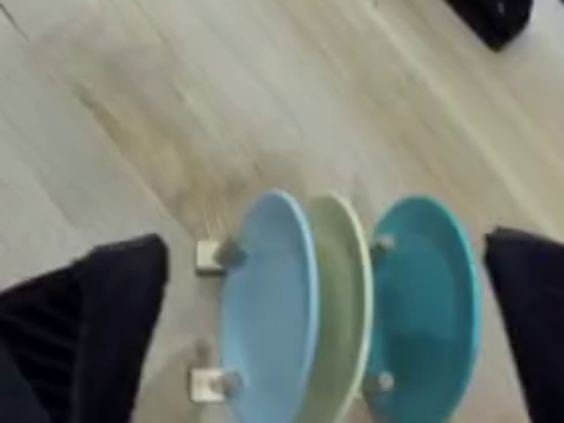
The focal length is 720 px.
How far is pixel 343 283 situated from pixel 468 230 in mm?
156

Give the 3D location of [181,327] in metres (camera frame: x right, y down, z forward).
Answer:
(-0.054, 0.063, 0.399)

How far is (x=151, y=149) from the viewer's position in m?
0.42

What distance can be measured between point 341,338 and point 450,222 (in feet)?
0.24

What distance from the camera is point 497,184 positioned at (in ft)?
1.52

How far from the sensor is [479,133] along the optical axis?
469 mm

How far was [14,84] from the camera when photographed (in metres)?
0.41

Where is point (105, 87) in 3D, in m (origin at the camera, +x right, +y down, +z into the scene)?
(-0.101, -0.071, 0.421)

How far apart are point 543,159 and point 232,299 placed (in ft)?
0.77

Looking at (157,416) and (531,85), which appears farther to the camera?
(531,85)

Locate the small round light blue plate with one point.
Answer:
(272, 313)

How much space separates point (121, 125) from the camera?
418 mm

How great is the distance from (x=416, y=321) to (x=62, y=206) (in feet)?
0.65

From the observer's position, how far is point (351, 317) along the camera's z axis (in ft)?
1.01

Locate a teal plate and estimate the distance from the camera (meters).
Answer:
[424, 309], 0.346 meters

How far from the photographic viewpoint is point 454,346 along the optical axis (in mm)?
324

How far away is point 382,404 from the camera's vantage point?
369mm

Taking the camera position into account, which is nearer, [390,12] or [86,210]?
[86,210]

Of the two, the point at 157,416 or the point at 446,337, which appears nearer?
the point at 446,337

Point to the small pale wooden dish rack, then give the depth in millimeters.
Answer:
(208,386), 382 millimeters
